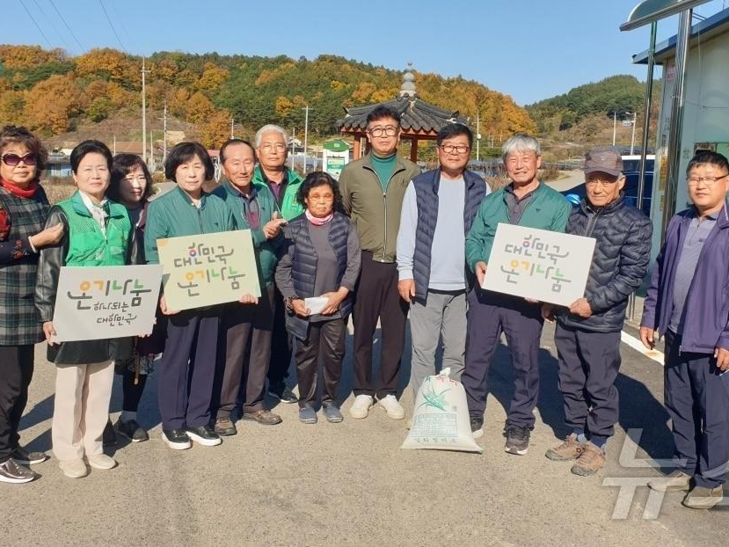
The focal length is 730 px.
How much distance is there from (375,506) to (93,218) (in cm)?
211

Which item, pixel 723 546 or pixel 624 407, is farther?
pixel 624 407

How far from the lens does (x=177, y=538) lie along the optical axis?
3.38 metres

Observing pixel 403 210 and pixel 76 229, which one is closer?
pixel 76 229

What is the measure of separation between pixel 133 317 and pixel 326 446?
56.6 inches

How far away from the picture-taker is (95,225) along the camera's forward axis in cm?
391

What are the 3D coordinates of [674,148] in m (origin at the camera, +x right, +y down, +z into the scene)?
(3.55, -1.44, 8.26)

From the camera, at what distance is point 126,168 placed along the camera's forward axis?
461cm

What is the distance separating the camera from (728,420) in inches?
145

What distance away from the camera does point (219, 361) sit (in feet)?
15.8

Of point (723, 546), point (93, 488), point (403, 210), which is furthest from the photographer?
point (403, 210)

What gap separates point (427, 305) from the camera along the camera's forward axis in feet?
15.7

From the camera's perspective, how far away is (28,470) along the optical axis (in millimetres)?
3999

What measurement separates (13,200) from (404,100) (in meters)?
8.76

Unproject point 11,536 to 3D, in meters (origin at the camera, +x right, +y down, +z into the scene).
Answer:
(-1.60, 1.19, 3.37)

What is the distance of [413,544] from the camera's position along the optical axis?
10.9 feet

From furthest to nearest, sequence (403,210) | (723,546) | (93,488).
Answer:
(403,210) > (93,488) > (723,546)

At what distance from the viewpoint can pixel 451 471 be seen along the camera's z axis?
4.18 m

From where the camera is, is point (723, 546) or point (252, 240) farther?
point (252, 240)

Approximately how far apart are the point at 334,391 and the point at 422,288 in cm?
103

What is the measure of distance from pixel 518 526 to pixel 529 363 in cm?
119

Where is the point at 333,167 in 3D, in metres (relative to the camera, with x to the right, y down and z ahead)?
(-1.14, -3.96, 27.35)

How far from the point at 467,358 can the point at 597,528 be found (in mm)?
1440
